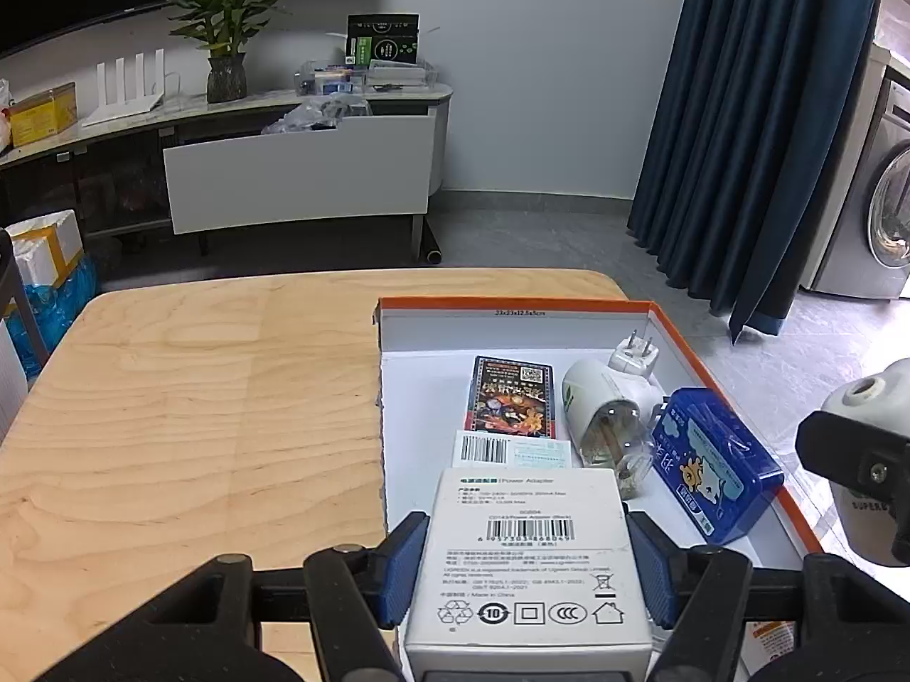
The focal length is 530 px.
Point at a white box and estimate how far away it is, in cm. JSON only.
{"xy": [530, 561], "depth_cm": 11.4}
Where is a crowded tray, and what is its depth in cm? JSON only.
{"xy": [426, 393], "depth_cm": 38.3}
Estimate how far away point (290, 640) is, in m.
0.23
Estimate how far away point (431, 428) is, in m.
0.36
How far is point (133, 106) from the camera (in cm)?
95.2
